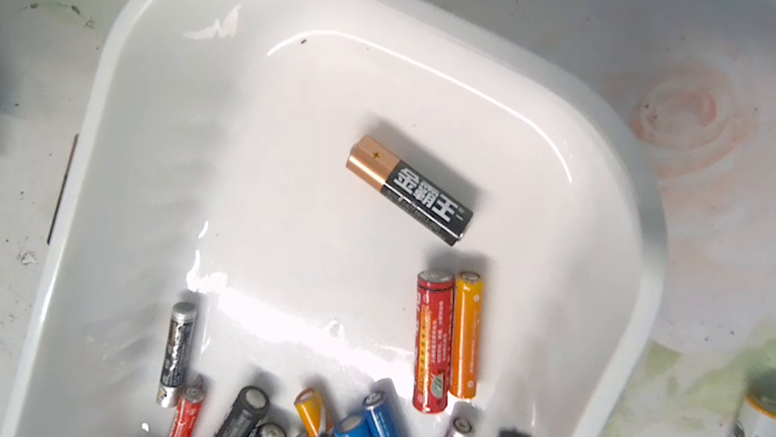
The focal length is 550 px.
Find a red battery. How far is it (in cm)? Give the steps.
Position in the image: (434, 284)
Opposite edges: (430, 413), (436, 271)
Span in pixels = sqrt((436 - 430)^2 + (413 - 271)^2) = 142 px
Physical span ≈ 5.1 cm
Depth = focal length * physical span / span in pixels = 550 * 5.1 / 142 = 19.8 cm
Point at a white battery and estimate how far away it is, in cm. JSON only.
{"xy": [757, 431], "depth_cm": 18.5}
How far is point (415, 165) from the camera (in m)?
0.211
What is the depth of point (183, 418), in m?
0.238
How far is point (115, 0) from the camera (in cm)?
23.6
